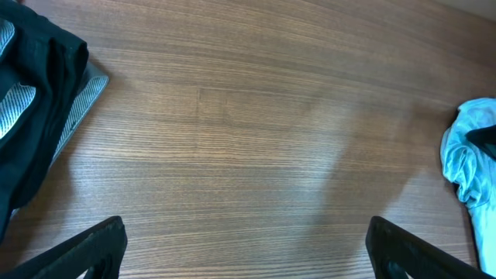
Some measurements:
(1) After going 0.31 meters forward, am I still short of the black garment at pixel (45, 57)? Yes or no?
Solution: No.
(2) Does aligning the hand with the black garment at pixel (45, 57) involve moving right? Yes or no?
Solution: No.
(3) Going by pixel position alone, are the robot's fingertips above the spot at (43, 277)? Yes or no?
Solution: Yes.
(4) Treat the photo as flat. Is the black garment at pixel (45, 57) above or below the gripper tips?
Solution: Above.
